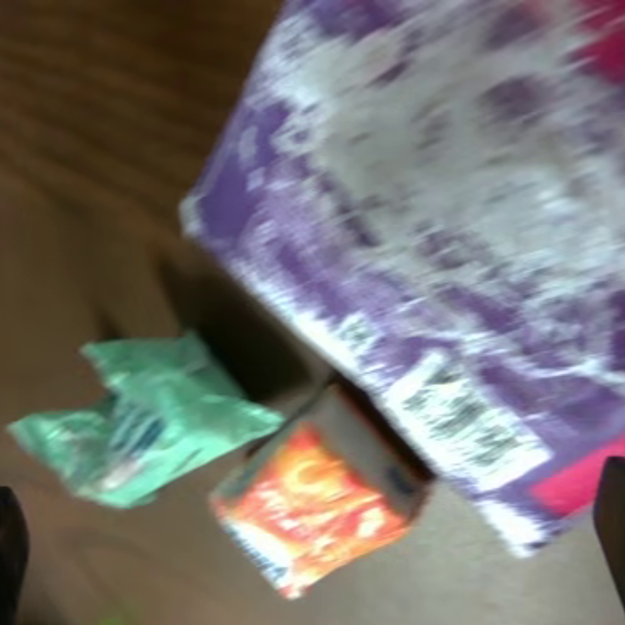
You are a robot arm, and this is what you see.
Operator: If every pixel's x is replaced by image width minus x, does the teal packet @ (176,418) then sit to the right or left of the snack packet @ (320,501)?
Robot: right
Operator: Suppose the teal packet @ (176,418) stays put and the snack packet @ (320,501) is blown toward it. Would the snack packet @ (320,501) drift to the right in the photo?
Robot: no
